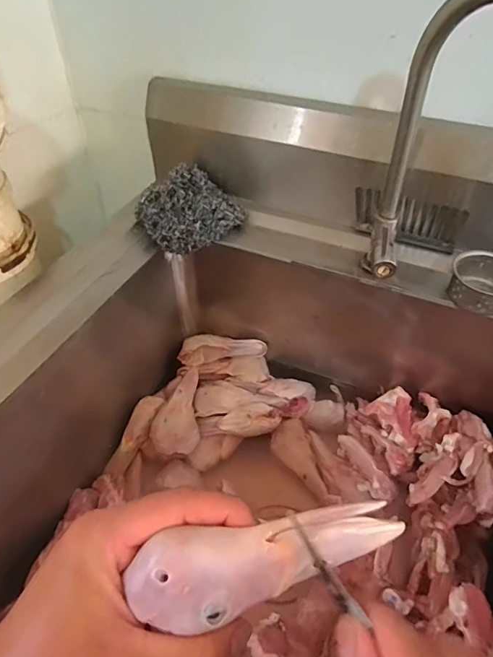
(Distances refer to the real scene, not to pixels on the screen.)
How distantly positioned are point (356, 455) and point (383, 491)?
5.5 cm

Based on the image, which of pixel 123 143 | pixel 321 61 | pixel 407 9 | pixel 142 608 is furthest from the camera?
pixel 123 143

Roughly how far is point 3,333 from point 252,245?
30.3 centimetres

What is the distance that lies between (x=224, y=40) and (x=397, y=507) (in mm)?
631

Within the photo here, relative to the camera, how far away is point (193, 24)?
0.586 metres

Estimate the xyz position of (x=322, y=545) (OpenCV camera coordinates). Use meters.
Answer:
(0.035, 0.102, 0.201)

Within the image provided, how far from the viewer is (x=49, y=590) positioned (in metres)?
0.194

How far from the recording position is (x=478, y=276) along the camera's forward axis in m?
0.517

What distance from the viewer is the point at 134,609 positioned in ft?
0.624

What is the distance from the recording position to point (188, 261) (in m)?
0.645

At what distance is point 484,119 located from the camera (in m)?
0.478

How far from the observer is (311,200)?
596 millimetres

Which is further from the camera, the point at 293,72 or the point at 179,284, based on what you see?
the point at 179,284

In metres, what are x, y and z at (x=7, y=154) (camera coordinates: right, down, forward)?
(-0.353, -0.255, 0.690)

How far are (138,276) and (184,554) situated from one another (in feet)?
1.346

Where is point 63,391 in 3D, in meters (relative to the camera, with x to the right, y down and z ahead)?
(-0.196, 0.069, 0.483)

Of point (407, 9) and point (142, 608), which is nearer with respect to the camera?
point (142, 608)

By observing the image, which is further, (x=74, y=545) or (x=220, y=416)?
(x=220, y=416)

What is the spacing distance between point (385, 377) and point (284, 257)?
0.769ft

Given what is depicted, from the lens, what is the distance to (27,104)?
67.3cm

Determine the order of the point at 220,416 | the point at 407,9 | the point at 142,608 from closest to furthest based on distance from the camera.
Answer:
the point at 142,608 → the point at 407,9 → the point at 220,416

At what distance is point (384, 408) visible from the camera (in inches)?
22.85

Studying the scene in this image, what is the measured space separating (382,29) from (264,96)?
15.7cm
